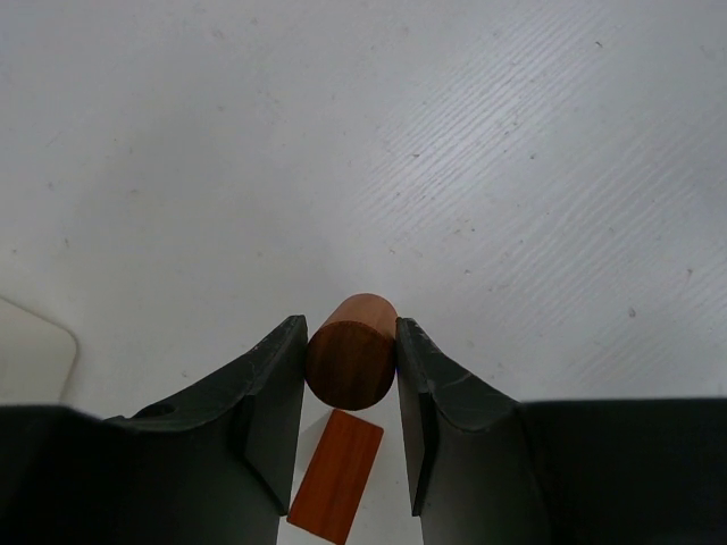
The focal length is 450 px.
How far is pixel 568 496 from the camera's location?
31 mm

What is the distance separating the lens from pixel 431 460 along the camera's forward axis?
0.07 metres

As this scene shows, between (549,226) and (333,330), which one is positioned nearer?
(333,330)

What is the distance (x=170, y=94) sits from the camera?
23.6 centimetres

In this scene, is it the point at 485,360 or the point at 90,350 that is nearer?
the point at 485,360

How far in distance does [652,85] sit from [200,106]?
0.22m

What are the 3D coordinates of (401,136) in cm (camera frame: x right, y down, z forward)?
(1.7, -7.1, 22.2)

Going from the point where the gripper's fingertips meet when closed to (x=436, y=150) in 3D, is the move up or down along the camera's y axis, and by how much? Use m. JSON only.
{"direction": "up", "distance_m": 0.080}

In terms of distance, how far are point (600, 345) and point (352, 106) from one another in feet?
0.56

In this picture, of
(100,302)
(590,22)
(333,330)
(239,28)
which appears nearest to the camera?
(333,330)

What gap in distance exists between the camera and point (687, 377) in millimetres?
213

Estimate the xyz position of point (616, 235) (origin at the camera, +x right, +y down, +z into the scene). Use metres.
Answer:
(0.120, -0.021, 0.213)

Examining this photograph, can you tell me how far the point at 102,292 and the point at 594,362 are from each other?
0.872ft

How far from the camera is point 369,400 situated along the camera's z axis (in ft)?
0.44

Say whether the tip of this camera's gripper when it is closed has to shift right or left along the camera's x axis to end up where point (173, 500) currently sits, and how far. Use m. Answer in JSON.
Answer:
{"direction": "left", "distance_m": 0.019}

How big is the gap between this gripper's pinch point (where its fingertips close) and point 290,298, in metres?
0.09

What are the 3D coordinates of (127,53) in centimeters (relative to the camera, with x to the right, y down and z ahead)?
(-12.9, -12.1, 23.7)

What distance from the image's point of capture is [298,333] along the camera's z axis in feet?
0.44

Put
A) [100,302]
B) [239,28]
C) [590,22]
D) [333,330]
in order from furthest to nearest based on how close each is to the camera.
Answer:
[100,302] > [239,28] > [590,22] > [333,330]

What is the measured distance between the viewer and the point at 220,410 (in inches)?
2.91

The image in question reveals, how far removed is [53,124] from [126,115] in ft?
0.15

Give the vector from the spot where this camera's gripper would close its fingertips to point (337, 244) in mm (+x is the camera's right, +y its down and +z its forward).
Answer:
(-9, -34, 81)

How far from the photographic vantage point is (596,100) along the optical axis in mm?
209

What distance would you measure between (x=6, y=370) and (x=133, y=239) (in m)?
0.09

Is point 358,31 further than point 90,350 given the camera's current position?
No

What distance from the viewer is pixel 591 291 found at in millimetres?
216
